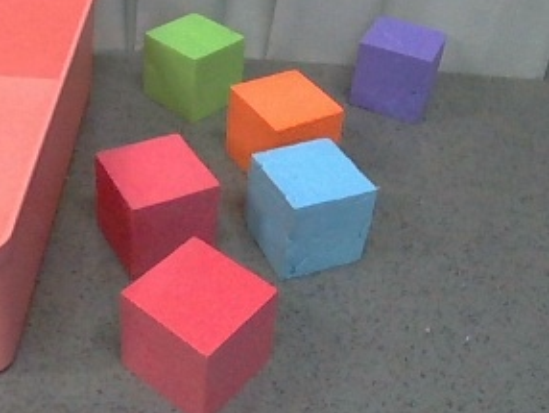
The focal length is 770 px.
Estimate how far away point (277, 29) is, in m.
0.716
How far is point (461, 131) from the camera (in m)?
0.648
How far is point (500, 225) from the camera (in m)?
0.548
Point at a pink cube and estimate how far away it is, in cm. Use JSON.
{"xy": [200, 310], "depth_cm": 38.8}
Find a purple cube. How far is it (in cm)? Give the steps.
Location: (400, 54)
Edges: (384, 114), (408, 23)
Span in the image = √((408 − 384)² + (114 − 23)²) = 94 px
Physical span ≈ 8.1 cm
Depth = focal length × physical span / span in the image = 770 × 8.1 / 94 = 66.4 cm
